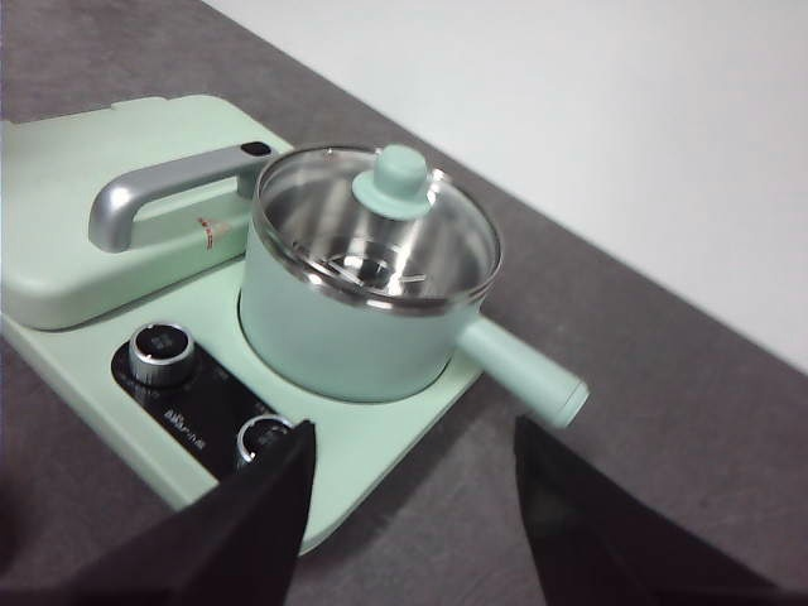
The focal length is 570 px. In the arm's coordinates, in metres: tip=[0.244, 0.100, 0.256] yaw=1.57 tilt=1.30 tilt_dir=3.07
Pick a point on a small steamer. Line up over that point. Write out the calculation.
Small steamer: pixel (341, 336)
Spot straight below the gripper: below the picture
Offset right in the picture ≈ -0.011 m
Offset up in the picture ≈ 0.160 m
Picture right, in the arm's axes = (cos(yaw), sin(yaw)) = (cos(1.57), sin(1.57)) = (0.001, 1.000)
Picture up, in the arm's axes = (-sin(yaw), cos(yaw)) = (-1.000, 0.001)
Move = offset right * picture right + offset up * picture up = -0.011 * (0.001, 1.000) + 0.160 * (-1.000, 0.001) = (-0.160, -0.011) m
Goal = tip + move = (0.244, 0.100) + (-0.160, -0.011) = (0.084, 0.089) m
Length of the move = sqrt((-0.160)^2 + (-0.011)^2) = 0.160 m
Lined up before the move (within 0.02 m)? 0.160 >= 0.02, so no
